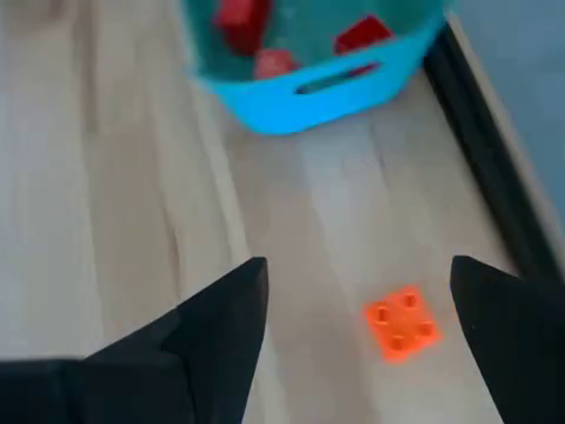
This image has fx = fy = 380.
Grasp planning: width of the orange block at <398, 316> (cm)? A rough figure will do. 3 centimeters.
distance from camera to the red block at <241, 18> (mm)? 251 millimeters.
